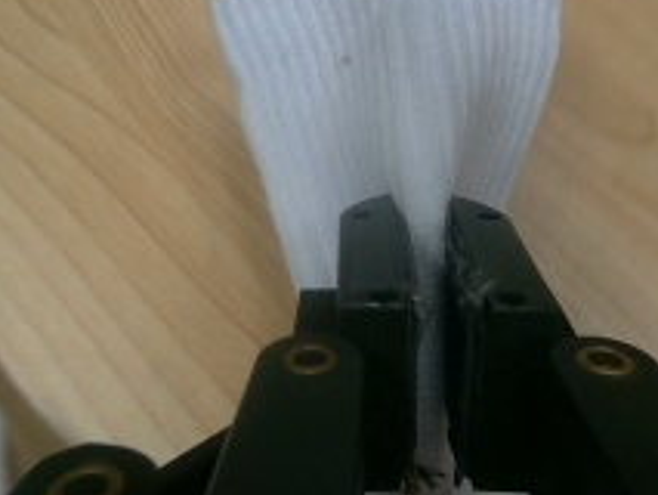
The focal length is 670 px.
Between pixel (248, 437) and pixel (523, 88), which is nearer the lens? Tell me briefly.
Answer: Out of pixel (523, 88) and pixel (248, 437), closest to the camera is pixel (248, 437).
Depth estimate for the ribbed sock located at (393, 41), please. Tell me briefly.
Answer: The ribbed sock located at (393, 41) lies at roughly 11.2cm from the camera.
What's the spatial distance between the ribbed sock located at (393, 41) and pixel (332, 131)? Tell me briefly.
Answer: Pixel (332, 131) lies at a distance from the ribbed sock located at (393, 41) of about 1.9cm.
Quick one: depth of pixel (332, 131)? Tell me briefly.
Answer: Pixel (332, 131) appears at a camera distance of 11.8cm.
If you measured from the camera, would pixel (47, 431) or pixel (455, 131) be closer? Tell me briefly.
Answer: Of pixel (455, 131) and pixel (47, 431), the one nearer the lens is pixel (455, 131).
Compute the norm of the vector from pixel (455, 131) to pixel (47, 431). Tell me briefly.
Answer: Pixel (455, 131) and pixel (47, 431) sit about 9.8cm from each other.
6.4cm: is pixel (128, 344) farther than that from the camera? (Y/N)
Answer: Y.
